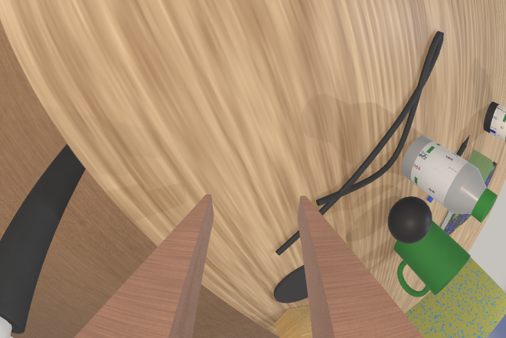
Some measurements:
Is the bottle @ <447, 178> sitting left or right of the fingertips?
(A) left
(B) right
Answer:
B
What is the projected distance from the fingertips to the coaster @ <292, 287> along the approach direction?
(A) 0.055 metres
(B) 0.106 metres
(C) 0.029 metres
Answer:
A
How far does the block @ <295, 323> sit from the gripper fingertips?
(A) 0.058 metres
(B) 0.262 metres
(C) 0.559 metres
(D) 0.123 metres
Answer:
B
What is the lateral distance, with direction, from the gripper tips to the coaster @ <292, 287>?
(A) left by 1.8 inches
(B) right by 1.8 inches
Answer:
B
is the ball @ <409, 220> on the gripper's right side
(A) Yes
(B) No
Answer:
A
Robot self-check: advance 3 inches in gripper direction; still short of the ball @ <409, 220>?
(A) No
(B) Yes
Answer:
A
